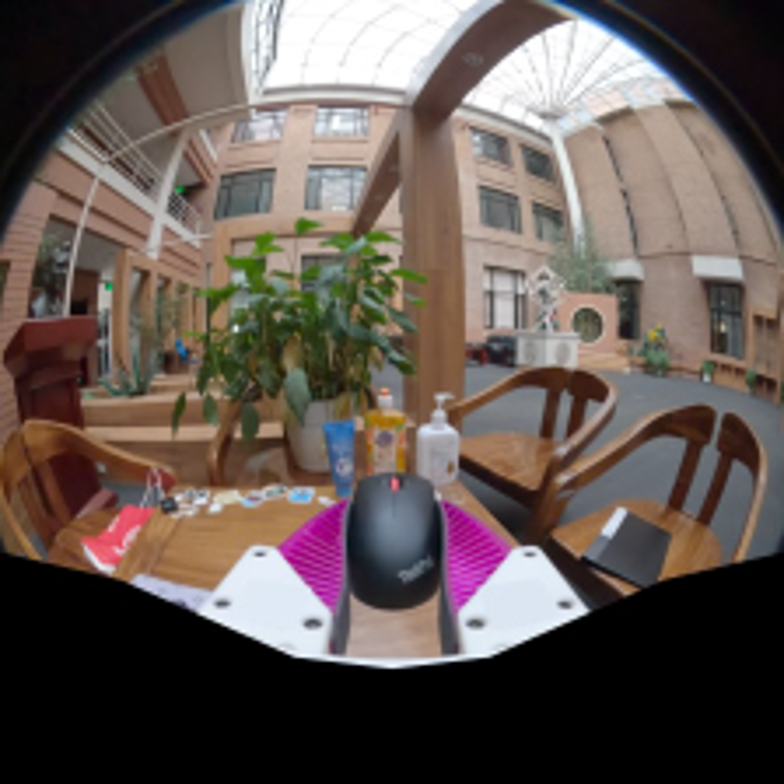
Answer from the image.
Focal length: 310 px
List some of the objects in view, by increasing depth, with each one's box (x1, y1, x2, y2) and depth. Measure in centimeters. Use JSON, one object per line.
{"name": "small sticker", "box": [242, 490, 266, 508], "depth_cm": 57.5}
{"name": "blue squeeze tube", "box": [322, 420, 354, 497], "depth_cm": 59.6}
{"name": "yellow bottle", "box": [364, 388, 406, 476], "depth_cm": 59.6}
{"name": "small sticker", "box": [287, 486, 315, 504], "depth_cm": 60.9}
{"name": "white pump bottle", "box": [416, 392, 458, 486], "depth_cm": 62.9}
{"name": "wooden chair", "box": [448, 368, 616, 542], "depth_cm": 107.6}

